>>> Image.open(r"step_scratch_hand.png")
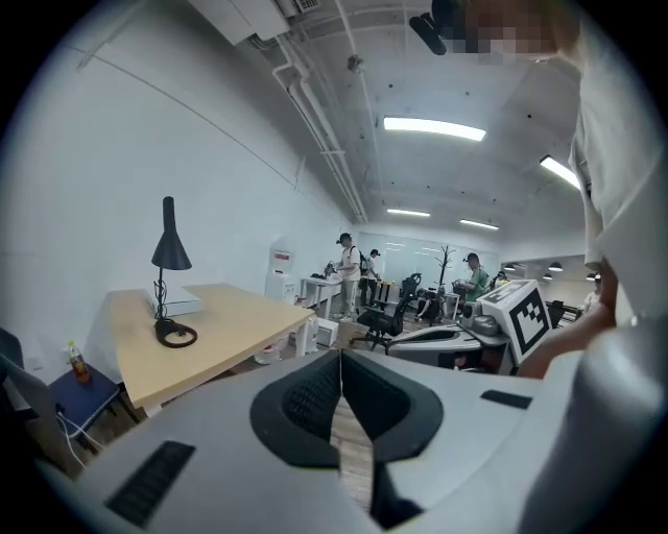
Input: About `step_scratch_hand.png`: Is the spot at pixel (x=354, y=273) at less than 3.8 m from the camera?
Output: yes
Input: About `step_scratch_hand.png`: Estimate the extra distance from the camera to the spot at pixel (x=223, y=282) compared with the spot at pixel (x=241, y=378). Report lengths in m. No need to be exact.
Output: 1.3
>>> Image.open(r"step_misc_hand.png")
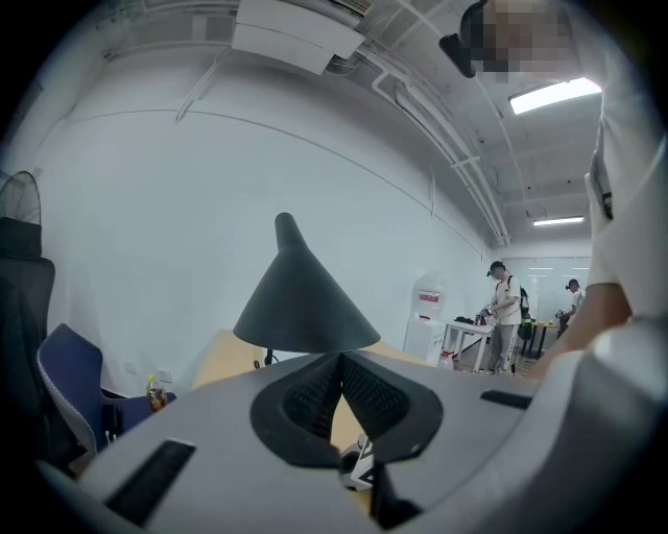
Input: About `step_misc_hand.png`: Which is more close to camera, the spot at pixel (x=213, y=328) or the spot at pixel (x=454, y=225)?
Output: spot at pixel (x=213, y=328)
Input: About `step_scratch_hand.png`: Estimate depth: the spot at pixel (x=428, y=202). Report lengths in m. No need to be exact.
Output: 4.6
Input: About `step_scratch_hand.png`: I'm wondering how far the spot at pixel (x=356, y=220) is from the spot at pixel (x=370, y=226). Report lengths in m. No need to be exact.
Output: 0.5
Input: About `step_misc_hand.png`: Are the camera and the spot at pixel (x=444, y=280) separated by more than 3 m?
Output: no
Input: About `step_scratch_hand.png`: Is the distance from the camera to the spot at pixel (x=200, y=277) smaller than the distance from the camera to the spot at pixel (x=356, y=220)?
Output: yes
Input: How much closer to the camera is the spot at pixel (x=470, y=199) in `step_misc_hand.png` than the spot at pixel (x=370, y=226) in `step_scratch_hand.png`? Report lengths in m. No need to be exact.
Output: 2.7
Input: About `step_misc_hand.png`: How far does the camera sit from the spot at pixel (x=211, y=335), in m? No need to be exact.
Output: 0.7
